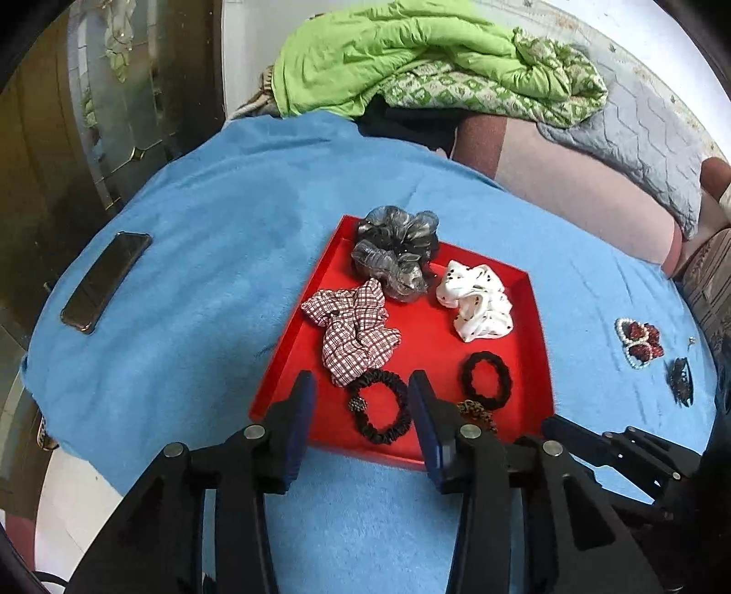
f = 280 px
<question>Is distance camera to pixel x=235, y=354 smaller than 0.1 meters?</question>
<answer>No.</answer>
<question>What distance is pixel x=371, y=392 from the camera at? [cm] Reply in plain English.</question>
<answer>The range from the camera to pixel x=371, y=392 is 21.4 centimeters.</answer>
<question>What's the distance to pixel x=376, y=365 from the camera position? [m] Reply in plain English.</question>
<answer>The camera is separated from pixel x=376, y=365 by 0.215 meters.</answer>
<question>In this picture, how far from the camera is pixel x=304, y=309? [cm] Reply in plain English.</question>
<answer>Pixel x=304, y=309 appears at a camera distance of 21.9 centimeters.</answer>
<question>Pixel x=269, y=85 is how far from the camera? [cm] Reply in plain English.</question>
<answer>Seen from the camera, pixel x=269, y=85 lies at a depth of 53.4 centimeters.</answer>
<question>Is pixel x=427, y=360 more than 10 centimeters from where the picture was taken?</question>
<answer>Yes.</answer>
